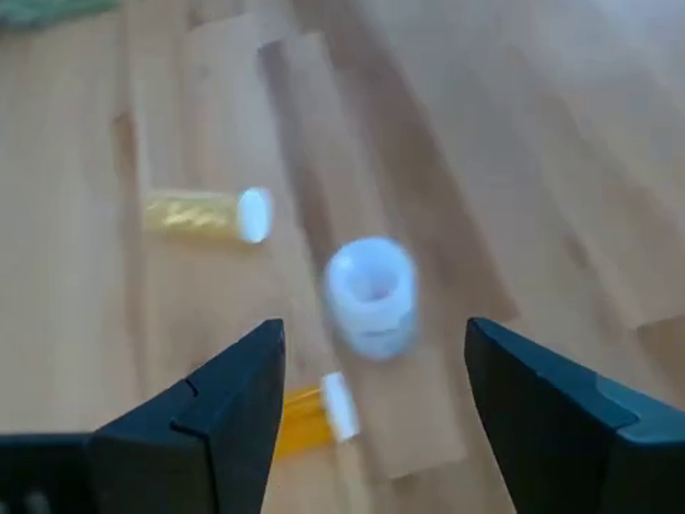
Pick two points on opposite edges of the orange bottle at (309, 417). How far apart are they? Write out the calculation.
Real span ≈ 2.5 cm
Edge pixels: (301, 389), (318, 446)
Span in the image = √((318 − 301)² + (446 − 389)²) = 59 px
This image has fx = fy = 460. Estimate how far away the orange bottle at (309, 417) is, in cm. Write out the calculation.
Depth = focal length × real span ÷ span in the image = 460 × 2.5 ÷ 59 = 19.5 cm
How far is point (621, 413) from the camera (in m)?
0.06
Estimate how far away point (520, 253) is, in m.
0.23
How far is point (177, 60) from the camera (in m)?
0.32
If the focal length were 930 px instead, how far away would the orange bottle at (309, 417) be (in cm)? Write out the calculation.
Depth = focal length × real span ÷ span in the image = 930 × 2.5 ÷ 59 = 39.4 cm
